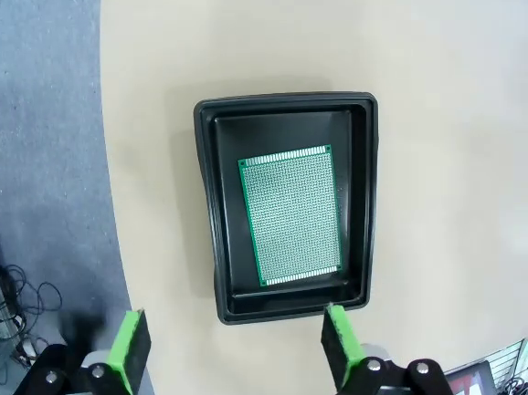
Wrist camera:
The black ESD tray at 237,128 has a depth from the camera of 25.8 cm.
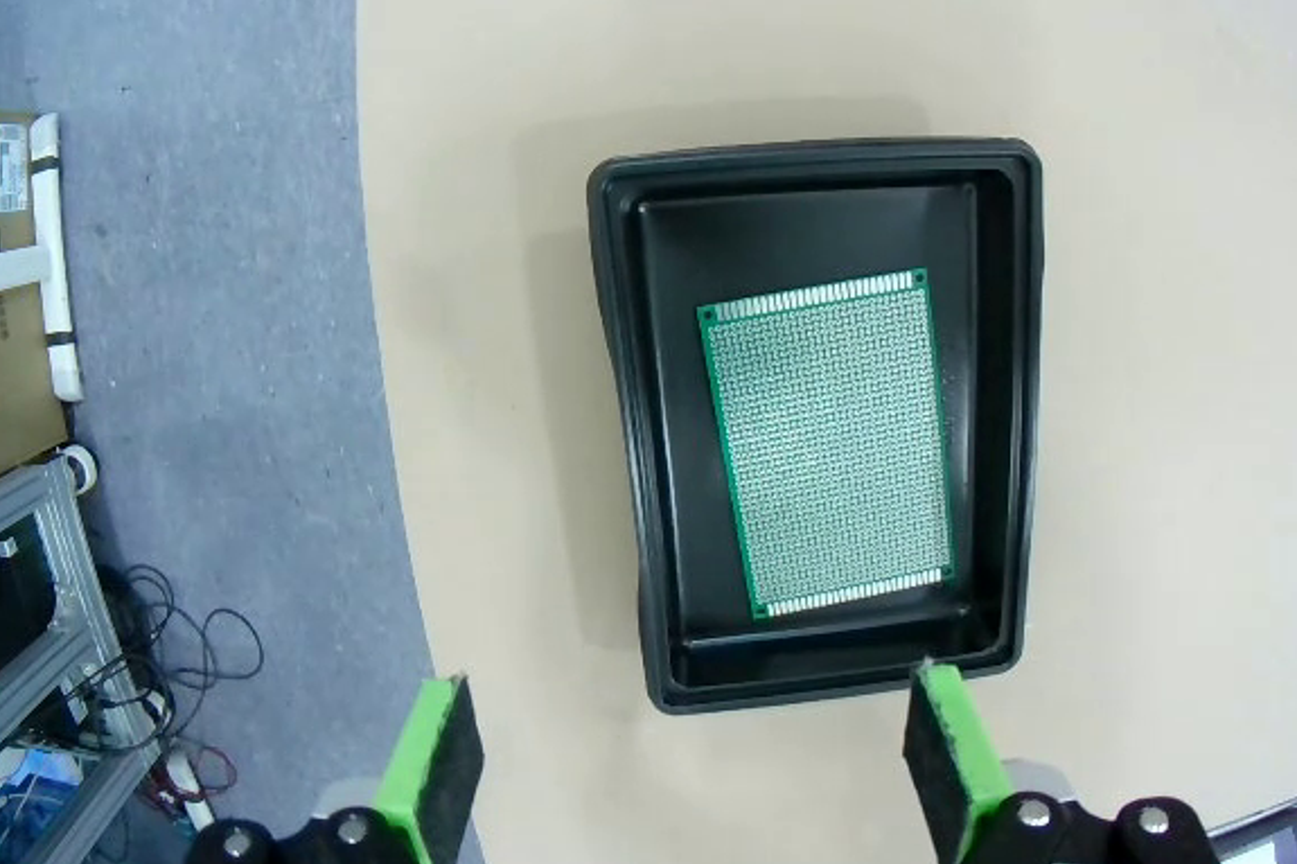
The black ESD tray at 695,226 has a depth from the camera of 25.7 cm.
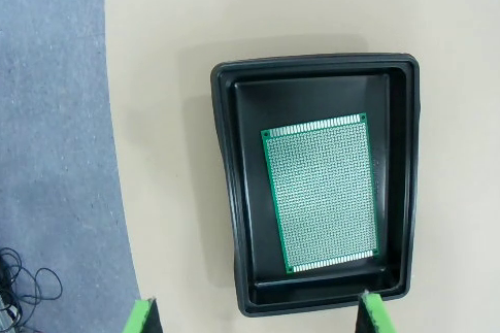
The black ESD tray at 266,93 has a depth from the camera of 25.7 cm.
